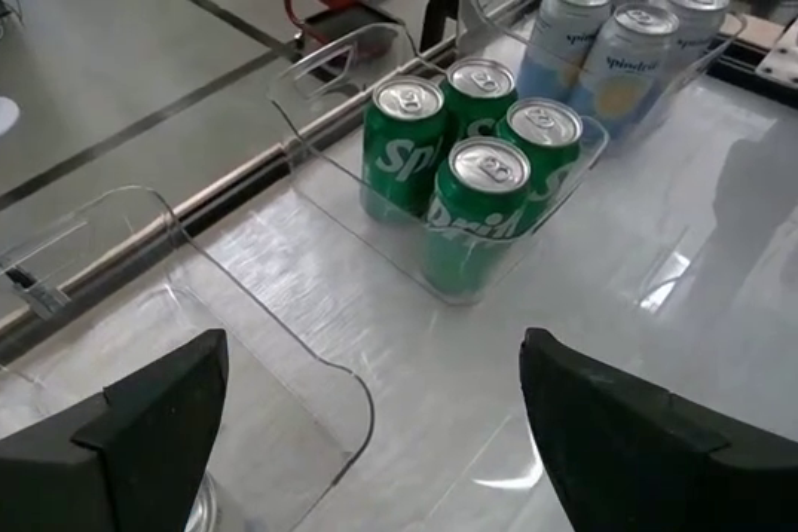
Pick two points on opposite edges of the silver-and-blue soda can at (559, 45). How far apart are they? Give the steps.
Actual size ≈ 5.9 cm
Opposite edges: (531, 37), (586, 54)
Size in the image = √((586 − 531)² + (54 − 37)²) = 58 px
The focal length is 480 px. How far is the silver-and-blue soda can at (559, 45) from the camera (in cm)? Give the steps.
Distance from the camera = focal length × actual size ÷ size in the image = 480 × 5.9 ÷ 58 = 48.8 cm
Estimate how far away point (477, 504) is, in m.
0.325
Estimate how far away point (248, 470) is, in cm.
33.9
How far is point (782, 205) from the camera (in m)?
0.474
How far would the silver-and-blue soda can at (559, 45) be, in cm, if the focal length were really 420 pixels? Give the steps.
Distance from the camera = focal length × actual size ÷ size in the image = 420 × 5.9 ÷ 58 = 42.7 cm
